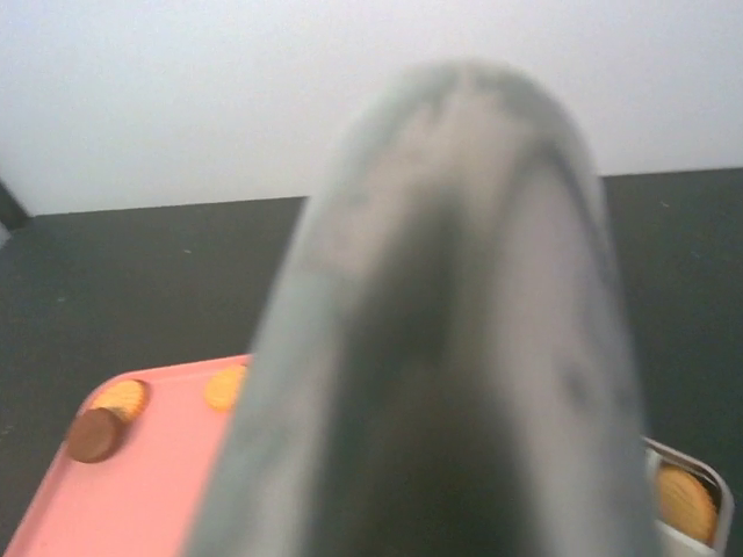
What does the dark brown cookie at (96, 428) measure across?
1.8 in.

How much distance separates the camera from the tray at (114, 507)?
15.2 in.

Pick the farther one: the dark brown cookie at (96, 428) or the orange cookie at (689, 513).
The dark brown cookie.

